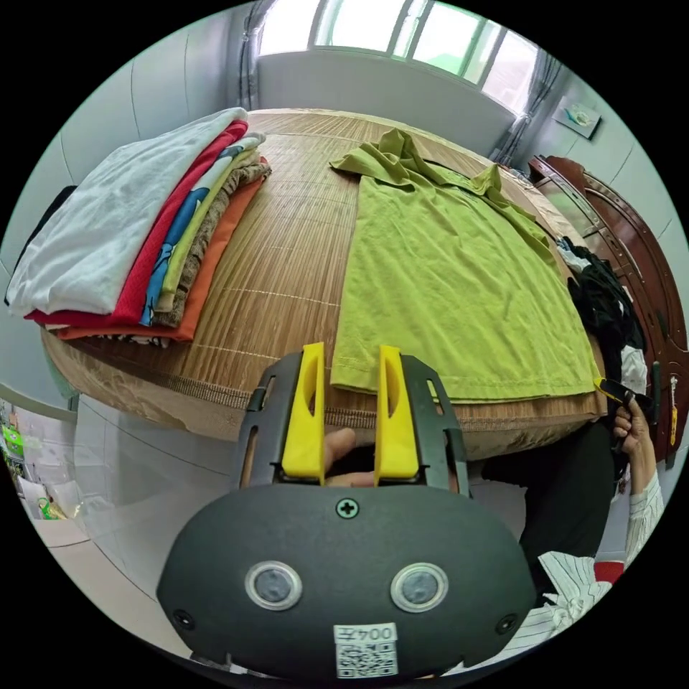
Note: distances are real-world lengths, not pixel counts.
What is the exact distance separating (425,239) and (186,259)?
0.332m

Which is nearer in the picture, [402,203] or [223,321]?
[223,321]

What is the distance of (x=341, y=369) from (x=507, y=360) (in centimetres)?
23.0

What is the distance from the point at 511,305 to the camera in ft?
0.874

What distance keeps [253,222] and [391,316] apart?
247mm

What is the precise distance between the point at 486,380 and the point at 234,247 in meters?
0.367

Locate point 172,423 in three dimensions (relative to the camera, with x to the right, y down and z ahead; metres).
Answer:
(-0.239, 0.100, 0.204)

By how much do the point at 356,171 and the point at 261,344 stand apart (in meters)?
0.411

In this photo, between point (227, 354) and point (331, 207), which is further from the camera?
point (331, 207)

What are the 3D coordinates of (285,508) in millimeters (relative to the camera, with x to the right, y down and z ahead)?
(-17, 44, 45)

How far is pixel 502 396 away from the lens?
0.677 ft

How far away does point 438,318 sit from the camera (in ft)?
0.757

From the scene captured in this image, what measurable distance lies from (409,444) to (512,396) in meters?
0.240

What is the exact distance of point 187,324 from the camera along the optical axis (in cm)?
16.9

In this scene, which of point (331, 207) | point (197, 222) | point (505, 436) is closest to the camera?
point (197, 222)

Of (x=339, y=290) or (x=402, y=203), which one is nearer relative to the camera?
(x=339, y=290)

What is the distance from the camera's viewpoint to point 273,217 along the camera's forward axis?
0.846ft

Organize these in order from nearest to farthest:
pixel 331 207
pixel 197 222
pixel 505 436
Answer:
pixel 197 222 → pixel 505 436 → pixel 331 207

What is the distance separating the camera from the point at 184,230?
0.131 metres

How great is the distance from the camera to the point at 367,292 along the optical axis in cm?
22.8

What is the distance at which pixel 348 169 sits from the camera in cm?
32.8

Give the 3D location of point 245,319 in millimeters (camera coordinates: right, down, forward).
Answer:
(-104, -33, 192)

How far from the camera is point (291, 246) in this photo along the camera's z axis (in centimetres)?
23.8
